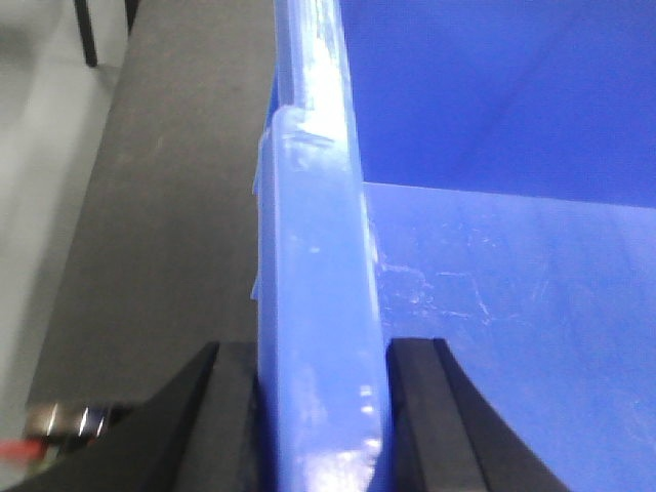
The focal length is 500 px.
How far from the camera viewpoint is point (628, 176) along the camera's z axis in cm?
33.0

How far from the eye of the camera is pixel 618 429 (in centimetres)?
29.0

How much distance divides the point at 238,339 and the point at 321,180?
1.349 feet

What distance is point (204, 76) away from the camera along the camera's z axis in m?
0.693

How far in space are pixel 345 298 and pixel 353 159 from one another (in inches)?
1.28

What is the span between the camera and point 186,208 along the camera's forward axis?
1.858 feet

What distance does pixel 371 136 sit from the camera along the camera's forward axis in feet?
0.972

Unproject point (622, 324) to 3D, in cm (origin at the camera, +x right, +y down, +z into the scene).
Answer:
(19.7, 6.4, 32.4)

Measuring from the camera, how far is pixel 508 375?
0.938 feet

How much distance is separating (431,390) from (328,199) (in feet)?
0.133

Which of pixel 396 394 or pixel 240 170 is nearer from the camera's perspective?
pixel 396 394

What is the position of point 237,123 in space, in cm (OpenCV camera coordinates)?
(-9.7, -13.0, 65.2)

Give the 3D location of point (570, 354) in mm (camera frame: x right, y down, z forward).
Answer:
(154, 78, 304)

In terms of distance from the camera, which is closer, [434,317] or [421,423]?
[421,423]

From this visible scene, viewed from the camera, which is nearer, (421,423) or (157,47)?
(421,423)

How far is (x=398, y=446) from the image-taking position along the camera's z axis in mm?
79

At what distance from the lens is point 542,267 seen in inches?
13.00

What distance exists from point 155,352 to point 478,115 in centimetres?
35.4

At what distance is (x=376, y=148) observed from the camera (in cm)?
30.3

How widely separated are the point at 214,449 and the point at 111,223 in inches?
20.32

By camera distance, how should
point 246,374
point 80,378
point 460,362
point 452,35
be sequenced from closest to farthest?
point 246,374 → point 452,35 → point 460,362 → point 80,378

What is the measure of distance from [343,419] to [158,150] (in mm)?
578

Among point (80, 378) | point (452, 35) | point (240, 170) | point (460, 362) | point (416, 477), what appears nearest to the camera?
point (416, 477)
